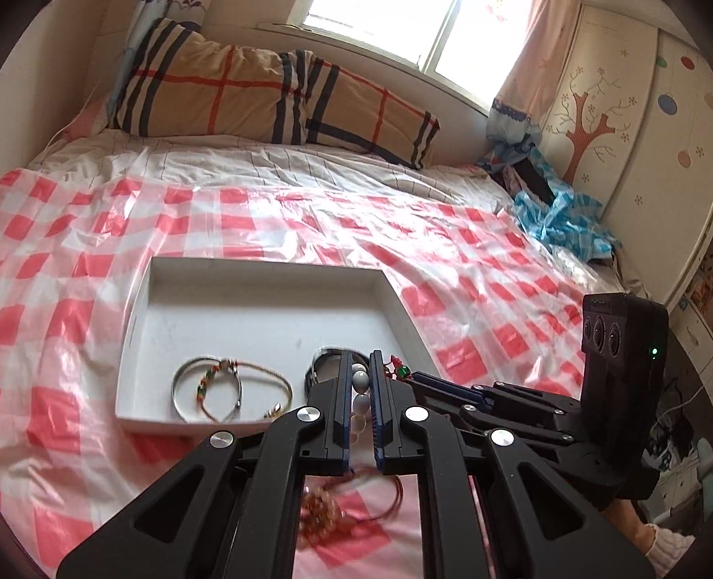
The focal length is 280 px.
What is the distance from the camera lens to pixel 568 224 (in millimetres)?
881

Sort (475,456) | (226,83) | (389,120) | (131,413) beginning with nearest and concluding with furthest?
(475,456) < (131,413) < (226,83) < (389,120)

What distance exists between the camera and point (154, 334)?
0.220m

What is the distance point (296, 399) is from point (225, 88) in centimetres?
83.6

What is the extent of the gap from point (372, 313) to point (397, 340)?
0.157 feet

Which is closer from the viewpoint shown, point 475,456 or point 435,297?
point 475,456

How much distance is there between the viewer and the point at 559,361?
14.56 inches

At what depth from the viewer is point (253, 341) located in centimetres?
26.3

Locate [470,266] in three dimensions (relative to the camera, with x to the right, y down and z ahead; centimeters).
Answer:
(21.9, -4.4, 50.9)

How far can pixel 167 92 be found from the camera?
0.505 metres

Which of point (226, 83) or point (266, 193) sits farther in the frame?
point (226, 83)

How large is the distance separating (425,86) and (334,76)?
0.462 m

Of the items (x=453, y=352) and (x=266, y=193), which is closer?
(x=453, y=352)

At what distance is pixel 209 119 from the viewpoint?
61.8 centimetres

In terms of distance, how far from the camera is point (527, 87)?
93.9cm

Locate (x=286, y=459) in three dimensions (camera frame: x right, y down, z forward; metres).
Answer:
(-0.018, 0.044, 0.061)

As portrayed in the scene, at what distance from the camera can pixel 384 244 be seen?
50.4 cm

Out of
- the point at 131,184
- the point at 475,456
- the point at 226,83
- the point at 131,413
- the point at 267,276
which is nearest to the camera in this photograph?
the point at 475,456

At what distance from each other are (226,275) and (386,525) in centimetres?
29.2

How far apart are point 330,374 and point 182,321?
0.161 metres

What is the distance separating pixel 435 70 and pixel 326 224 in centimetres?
118.2

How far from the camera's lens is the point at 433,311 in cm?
38.0

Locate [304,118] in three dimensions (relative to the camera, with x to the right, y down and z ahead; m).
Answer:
(-0.169, -0.562, 0.787)
